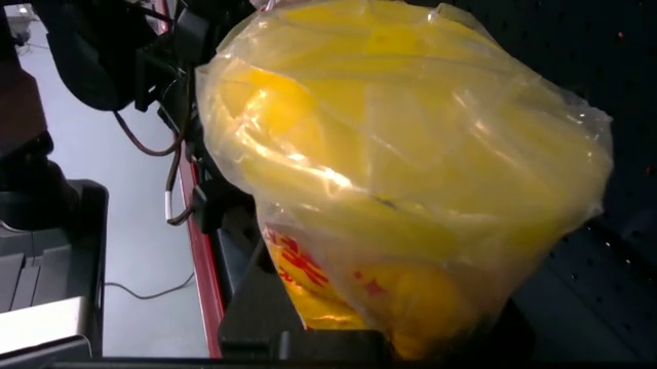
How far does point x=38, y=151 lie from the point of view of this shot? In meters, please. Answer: approx. 0.410 m
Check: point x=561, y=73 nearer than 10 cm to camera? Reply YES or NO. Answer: NO
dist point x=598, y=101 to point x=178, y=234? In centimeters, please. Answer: approx. 144.0 cm
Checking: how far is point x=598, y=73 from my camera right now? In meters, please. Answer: approx. 0.270 m
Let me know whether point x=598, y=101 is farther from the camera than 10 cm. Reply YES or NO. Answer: YES
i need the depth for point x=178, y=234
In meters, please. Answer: approx. 1.406 m
